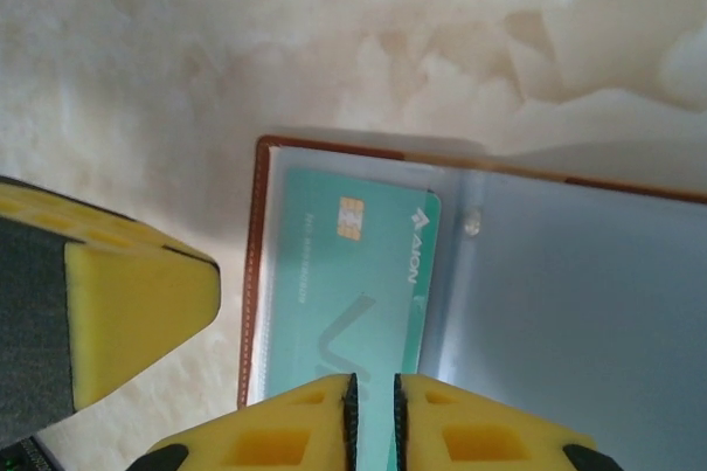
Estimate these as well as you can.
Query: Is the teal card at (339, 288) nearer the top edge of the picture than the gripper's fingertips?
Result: yes
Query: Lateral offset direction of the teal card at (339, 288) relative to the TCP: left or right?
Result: left
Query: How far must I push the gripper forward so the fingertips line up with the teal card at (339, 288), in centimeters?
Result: 4.5
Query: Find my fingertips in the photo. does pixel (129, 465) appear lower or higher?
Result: lower
